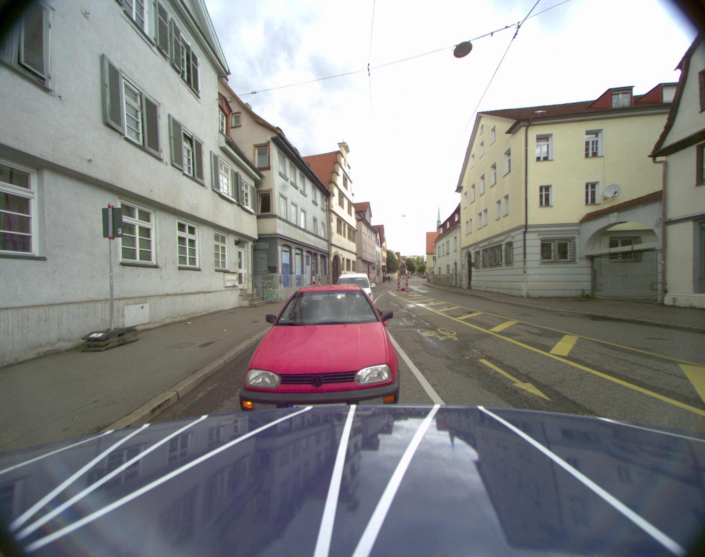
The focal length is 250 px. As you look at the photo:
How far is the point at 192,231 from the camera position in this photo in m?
8.97

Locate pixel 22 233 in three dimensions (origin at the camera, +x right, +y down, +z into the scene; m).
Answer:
(-6.02, -0.87, 4.50)

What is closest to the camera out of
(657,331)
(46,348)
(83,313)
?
(46,348)

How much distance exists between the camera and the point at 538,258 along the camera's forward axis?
15.4m

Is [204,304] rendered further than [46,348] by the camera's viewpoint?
Yes

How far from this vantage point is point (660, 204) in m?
10.8

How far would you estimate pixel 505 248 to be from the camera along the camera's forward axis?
1770cm

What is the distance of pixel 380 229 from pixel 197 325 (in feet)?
161

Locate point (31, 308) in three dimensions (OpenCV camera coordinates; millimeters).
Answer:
(-5740, 481, 4415)

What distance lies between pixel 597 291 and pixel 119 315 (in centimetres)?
2230

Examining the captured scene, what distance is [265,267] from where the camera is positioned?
47.2ft

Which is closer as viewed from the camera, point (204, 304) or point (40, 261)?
point (40, 261)

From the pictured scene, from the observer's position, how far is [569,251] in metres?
15.1

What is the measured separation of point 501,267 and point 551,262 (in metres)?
3.19

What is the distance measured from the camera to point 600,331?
7125 mm

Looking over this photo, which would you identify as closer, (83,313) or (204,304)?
(83,313)

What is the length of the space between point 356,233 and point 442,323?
27.0 meters

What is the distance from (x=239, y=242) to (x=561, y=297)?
18971mm

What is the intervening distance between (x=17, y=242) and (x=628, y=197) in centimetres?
2467

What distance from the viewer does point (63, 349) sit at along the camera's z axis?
4.81 meters

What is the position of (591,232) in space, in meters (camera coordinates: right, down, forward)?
(13.78, -2.85, 14.34)

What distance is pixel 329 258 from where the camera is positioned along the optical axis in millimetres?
23891

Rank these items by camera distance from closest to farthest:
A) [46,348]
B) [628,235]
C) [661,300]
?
[46,348] → [661,300] → [628,235]
